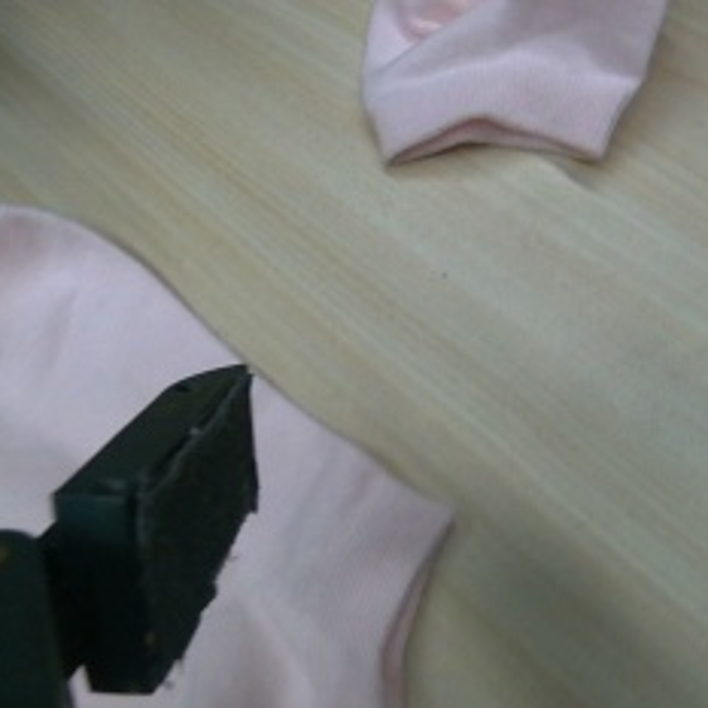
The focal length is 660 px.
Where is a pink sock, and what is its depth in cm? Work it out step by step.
Pixel: (490, 71)
Opposite edges: (366, 80), (639, 80)
Size in the image = 639 − 366 = 273 px
True size ≈ 7.6 cm
Depth = focal length × true size / size in the image = 660 × 7.6 / 273 = 18.4 cm
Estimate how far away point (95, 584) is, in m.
0.065
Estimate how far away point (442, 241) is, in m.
0.175
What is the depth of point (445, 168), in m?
0.183
